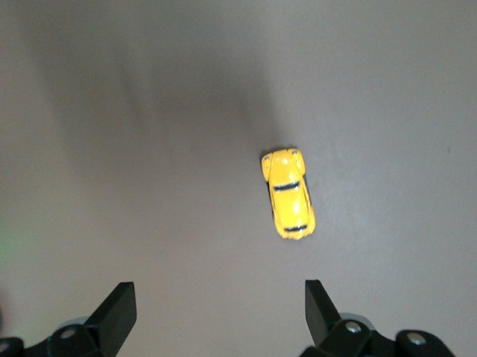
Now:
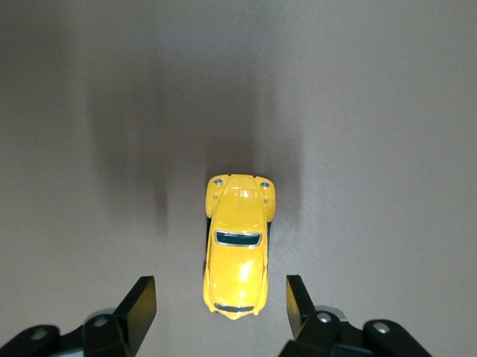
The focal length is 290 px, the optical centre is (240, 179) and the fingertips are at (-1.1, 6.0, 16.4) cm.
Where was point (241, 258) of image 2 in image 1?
[291, 196]
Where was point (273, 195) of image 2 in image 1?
[301, 157]
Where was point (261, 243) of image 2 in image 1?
[301, 185]
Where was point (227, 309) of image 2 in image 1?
[292, 230]
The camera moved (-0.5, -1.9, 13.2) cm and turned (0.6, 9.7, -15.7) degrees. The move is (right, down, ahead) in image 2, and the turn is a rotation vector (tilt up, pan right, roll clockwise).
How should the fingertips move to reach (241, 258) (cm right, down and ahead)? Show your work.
Match in image 1: (291, 196)
Lens distortion: small
Corrected for the turn = (291, 196) rotated by (-0.6, -9.7, 15.7) degrees = (235, 205)
Shift in y = 205 − 258 = -53 px
Pixels from centre = 205 − 179 = 26 px
Depth = (focal length × move down − pixels from centre × move ahead) ÷ shift = (290 × (-1.9) − 26 × 13.2) ÷ (-53) = (-551 − 343.2) ÷ (-53) = -894.2 ÷ (-53) = 16.9 cm
Right of the camera = (x − centre x) × depth ÷ focal length = (241 − 240) × 16.9 ÷ 290 = 0.1 cm
Down from the camera = (y − centre y) × depth ÷ focal length = (258 − 179) × 16.9 ÷ 290 = 4.6 cm
Offset = (right, down, depth) − fingertips = (0.1, 4.6, 16.9) − (-1.1, 6.0, 16.4) = (1.2, -1.4, 0.5) cm
Would closing now pinch that exact spot? maybe
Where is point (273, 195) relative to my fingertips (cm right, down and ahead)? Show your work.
Match in image 1: (301, 157)
Lens distortion: small
Corrected for the turn = (301, 157) rotated by (-0.6, -9.7, 15.7) degrees = (255, 171)
Shift in y = 171 − 195 = -24 px
Pixels from centre = 171 − 179 = -8 px
Depth = (focal length × move down − pixels from centre × move ahead) ÷ shift = (290 × (-1.9) − (-8) × 13.2) ÷ (-24) = (-551 − (-105.6)) ÷ (-24) = -445.4 ÷ (-24) = 18.6 cm
Right of the camera = (x − centre x) × depth ÷ focal length = (273 − 240) × 18.6 ÷ 290 = 2.1 cm
Down from the camera = (y − centre y) × depth ÷ focal length = (195 − 179) × 18.6 ÷ 290 = 1.0 cm
Offset = (right, down, depth) − fingertips = (2.1, 1.0, 18.6) − (-1.1, 6.0, 16.4) = (3.2, -5.0, 2.2) cm
Would closing now pinch that exact spot? no
